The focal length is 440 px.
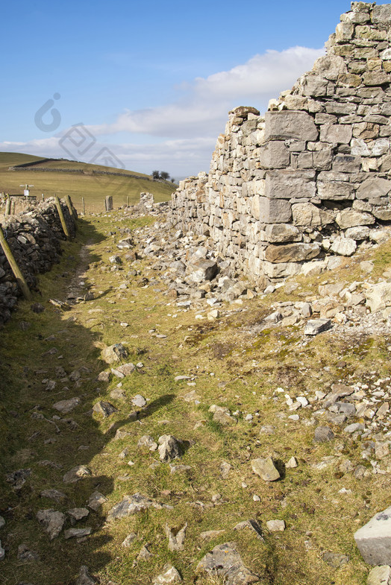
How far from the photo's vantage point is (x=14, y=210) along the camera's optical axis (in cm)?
2516

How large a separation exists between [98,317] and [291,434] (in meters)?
5.98

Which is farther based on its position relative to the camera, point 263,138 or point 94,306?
point 94,306

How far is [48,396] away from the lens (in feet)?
22.1

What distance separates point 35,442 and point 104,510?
159 centimetres

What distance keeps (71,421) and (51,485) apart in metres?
1.25

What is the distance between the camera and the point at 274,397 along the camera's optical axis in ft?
19.2

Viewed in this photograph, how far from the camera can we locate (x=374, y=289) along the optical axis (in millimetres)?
6905

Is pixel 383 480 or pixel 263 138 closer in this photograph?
pixel 383 480

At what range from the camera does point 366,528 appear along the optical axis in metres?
3.61

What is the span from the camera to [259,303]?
874 cm

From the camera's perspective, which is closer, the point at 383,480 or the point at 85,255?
the point at 383,480

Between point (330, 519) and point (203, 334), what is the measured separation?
4.63 m

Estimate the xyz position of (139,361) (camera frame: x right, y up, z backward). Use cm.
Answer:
(-94, -116, -761)

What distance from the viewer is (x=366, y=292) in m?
7.07

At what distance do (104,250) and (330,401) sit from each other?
14931 mm

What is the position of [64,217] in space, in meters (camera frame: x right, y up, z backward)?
(-6.08, 3.49, -20.60)

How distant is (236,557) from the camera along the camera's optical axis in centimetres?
370

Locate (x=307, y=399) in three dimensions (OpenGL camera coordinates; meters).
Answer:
(1.41, -1.34, -5.61)

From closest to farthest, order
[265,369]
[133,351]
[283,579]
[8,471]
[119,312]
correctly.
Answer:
[283,579] → [8,471] → [265,369] → [133,351] → [119,312]

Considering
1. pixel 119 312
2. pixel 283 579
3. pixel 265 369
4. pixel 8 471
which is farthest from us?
pixel 119 312

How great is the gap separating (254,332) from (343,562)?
4284 mm

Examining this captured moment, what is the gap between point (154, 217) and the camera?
25.3 metres
